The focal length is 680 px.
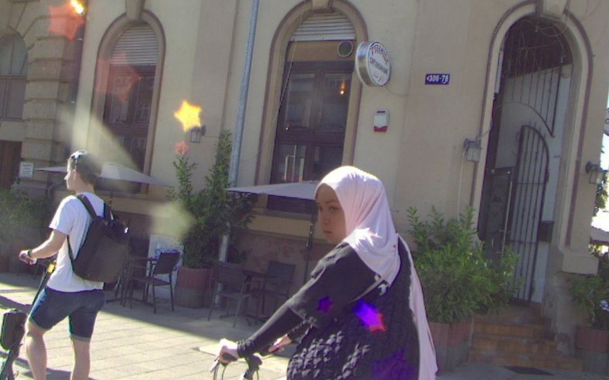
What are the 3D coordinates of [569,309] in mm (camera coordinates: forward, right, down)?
(10549, 3954, 1755)

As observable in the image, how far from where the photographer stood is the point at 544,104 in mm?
11447

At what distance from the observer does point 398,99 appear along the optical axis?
10540mm

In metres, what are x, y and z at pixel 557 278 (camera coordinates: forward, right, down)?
(10.70, 3.83, 1.32)

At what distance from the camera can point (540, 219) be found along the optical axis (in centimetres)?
1117

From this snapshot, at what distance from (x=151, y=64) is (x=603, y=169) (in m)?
8.10

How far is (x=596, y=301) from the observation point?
33.9 feet

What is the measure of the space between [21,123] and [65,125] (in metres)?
1.69

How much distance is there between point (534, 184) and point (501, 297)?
250 cm

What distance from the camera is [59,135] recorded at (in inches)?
544

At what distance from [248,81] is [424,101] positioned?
2.93 m

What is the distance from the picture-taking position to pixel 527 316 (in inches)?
427

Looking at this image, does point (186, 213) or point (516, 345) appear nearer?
point (516, 345)

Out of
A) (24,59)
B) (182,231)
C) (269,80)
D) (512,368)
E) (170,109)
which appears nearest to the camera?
(512,368)

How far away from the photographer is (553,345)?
10.3m

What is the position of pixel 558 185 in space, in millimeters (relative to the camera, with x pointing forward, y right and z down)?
(10873, 3885, -51)

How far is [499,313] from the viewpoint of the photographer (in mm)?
9491

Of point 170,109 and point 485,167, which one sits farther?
point 170,109

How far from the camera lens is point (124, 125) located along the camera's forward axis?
14.7 meters

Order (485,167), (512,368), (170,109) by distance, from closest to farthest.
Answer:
(512,368), (485,167), (170,109)

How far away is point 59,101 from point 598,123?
998 centimetres

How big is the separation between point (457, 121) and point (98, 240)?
6.68 metres

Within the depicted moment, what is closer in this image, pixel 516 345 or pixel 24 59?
pixel 516 345
